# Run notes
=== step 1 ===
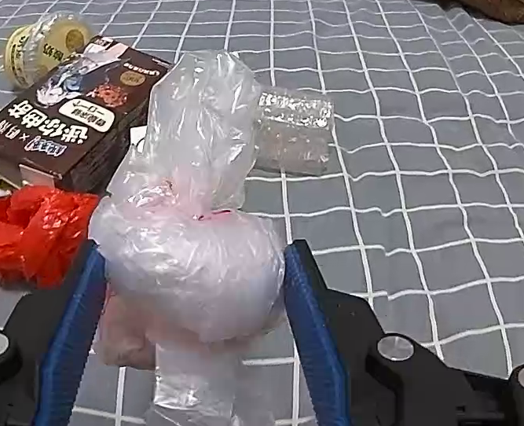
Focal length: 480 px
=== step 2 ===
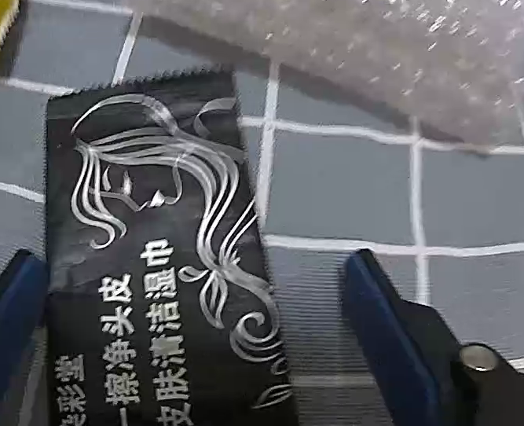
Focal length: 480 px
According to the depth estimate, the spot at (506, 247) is 5.7 in from the camera.
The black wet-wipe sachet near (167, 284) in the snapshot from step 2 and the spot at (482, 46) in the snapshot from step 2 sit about 4.6 in from each other.
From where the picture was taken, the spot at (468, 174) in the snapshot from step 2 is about 6.0 in away.
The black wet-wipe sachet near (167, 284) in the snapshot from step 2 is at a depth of 4.8 in.
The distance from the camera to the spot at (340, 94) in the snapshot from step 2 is 6.1 in.
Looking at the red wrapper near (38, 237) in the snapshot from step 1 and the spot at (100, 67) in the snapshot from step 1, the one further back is the spot at (100, 67) in the snapshot from step 1.
